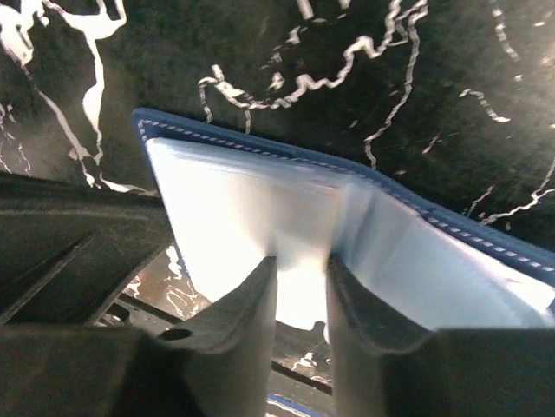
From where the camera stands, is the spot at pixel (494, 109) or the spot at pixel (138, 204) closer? The spot at pixel (494, 109)
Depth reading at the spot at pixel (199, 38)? 10.1 cm
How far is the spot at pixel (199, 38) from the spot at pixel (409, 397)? 9.6 cm
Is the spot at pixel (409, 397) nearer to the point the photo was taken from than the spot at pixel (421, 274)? Yes
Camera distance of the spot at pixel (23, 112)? 15.4 cm
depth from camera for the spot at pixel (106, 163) 16.0 cm
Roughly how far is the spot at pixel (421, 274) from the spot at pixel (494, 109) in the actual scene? 6.0 cm
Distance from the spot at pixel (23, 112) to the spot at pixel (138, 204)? 6.1 cm
